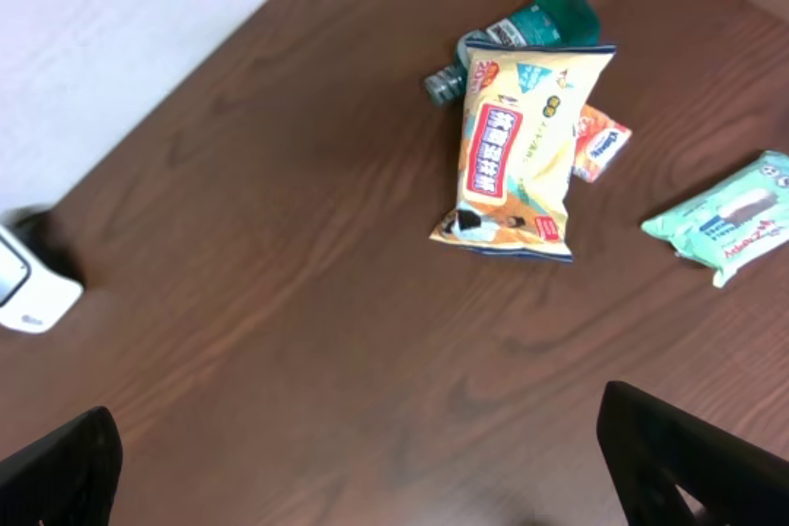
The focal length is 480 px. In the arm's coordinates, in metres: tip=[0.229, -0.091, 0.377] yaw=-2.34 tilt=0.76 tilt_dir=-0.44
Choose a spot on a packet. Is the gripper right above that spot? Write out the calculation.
Packet: pixel (738, 219)
Where the gripper would land: (463, 406)
Error right in the image: about 0.236 m
Error up in the image: about 0.152 m
Image right, in the arm's axes = (cos(yaw), sin(yaw)) = (cos(-2.34), sin(-2.34)) = (-0.696, -0.718)
Image up, in the arm's axes = (-sin(yaw), cos(yaw)) = (0.718, -0.696)
Move = error right * image right + error up * image up = 0.236 * (-0.696, -0.718) + 0.152 * (0.718, -0.696) = (-0.055, -0.275) m
Goal = tip + move = (0.229, -0.091) + (-0.055, -0.275) = (0.174, -0.366) m
Length of the move = sqrt((-0.055)^2 + (-0.275)^2) = 0.280 m
Lined up (within 0.02 m)? 0.280 >= 0.02, so no
